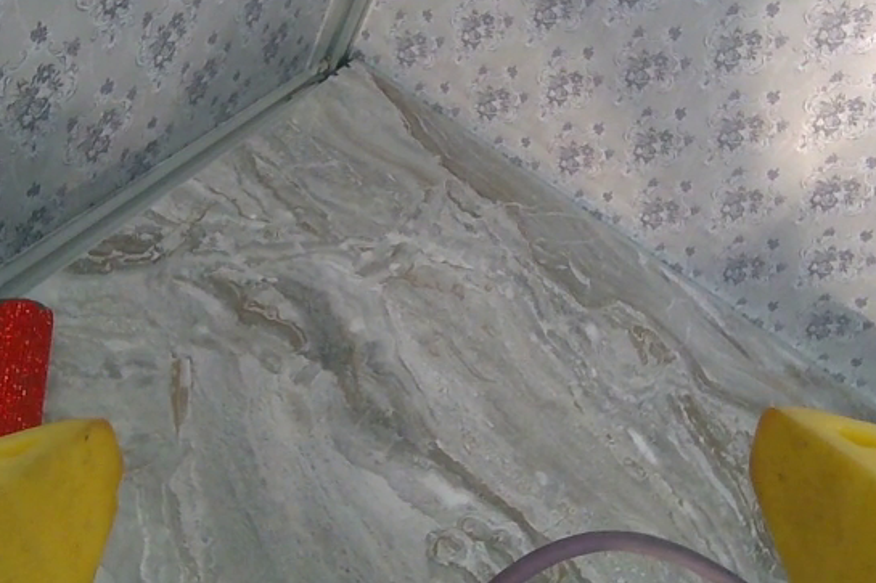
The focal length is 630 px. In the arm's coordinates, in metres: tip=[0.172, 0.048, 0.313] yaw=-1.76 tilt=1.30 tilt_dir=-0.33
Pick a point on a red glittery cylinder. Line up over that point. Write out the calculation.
Red glittery cylinder: at (2, 391)
Spot straight below the gripper: below the image
Offset right in the image ≈ -0.115 m
Offset up in the image ≈ 0.127 m
Image right, in the arm's axes = (cos(yaw), sin(yaw)) = (cos(-1.76), sin(-1.76)) = (-0.188, -0.982)
Image up, in the arm's axes = (-sin(yaw), cos(yaw)) = (0.982, -0.188)
Move = offset right · image right + offset up · image up = -0.115 · (-0.188, -0.982) + 0.127 · (0.982, -0.188) = (0.146, 0.089) m
New position = tip + move = (0.172, 0.048) + (0.146, 0.089) = (0.318, 0.137) m
Length of the move = √(0.146² + 0.089²) = 0.171 m
Lined up already (within 0.02 m)? 0.171 ≥ 0.02, so no
